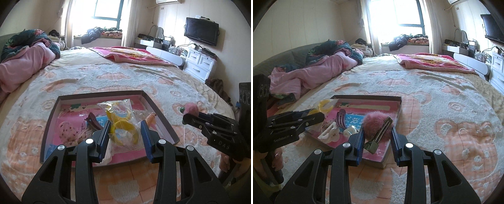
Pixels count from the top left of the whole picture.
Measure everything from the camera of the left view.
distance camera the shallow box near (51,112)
0.7ft
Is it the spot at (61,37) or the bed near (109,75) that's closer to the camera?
the bed near (109,75)
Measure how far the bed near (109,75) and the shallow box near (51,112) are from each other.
1.2ft
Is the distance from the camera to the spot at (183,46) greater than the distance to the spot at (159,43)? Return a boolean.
false
